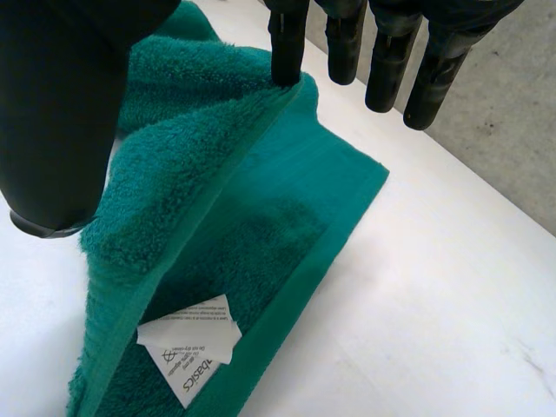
Is the towel at <226, 201> less than 140 millimetres away from where the picture was taken?
Options: No | Yes
No
Is the white care label at <193, 347> less than 100 millimetres away from where the picture was taken?
Options: Yes | No
No
Is pixel <538, 231> less than 750 millimetres away from where the picture was taken?
Options: Yes | No
Yes
Is pixel <339, 321> less than 100 millimetres away from where the picture was taken?
Options: No | Yes
No
Is pixel <453, 151> less than 1000 millimetres away from where the picture was taken?
Options: No | Yes
Yes
Is pixel <348, 116> less than 200 millimetres away from where the picture was taken?
Options: Yes | No
No
